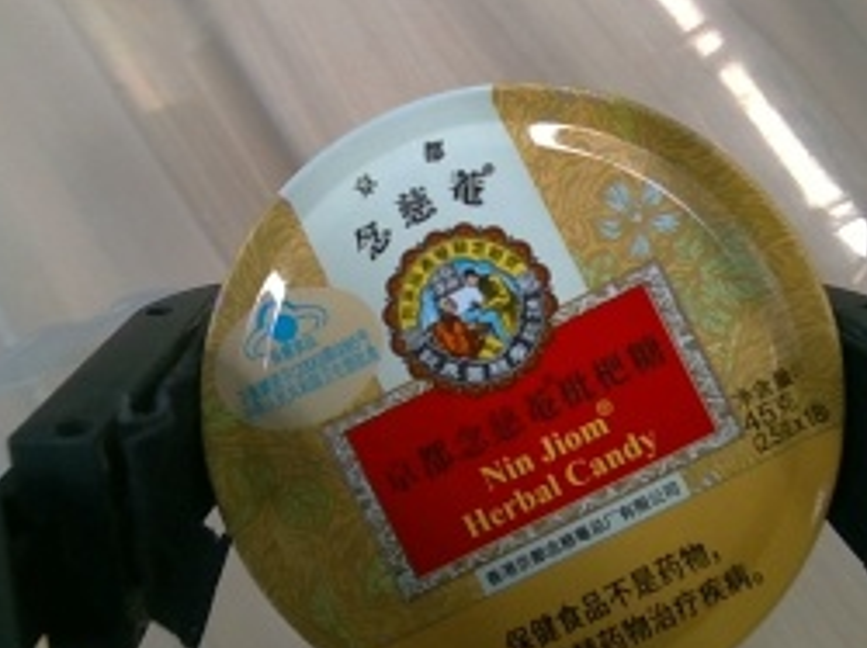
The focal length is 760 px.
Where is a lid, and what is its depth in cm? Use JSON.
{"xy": [525, 414], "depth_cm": 7.6}
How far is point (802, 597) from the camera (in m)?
0.17
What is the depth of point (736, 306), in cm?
7.6
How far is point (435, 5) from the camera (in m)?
0.18
